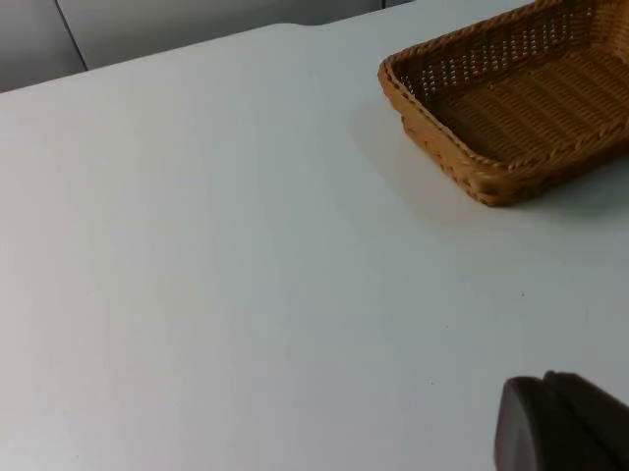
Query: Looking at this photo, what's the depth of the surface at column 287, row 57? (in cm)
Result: I'd say 70.3cm.
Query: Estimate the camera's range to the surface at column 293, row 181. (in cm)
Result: The camera is 56.5cm from the surface at column 293, row 181.
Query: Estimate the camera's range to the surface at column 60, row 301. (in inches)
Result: That's 19.6in.
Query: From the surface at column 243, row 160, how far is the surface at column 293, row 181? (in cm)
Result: Close to 6.1cm.
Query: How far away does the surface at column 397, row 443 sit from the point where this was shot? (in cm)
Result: 39.1cm from the camera.
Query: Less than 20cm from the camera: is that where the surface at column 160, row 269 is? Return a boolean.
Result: False
